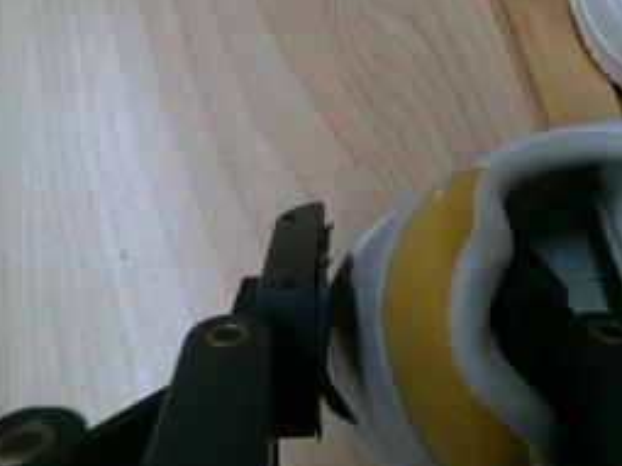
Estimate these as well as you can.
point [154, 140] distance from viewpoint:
15.1 centimeters
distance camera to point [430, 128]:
15.0 centimeters
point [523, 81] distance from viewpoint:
15.2 centimeters
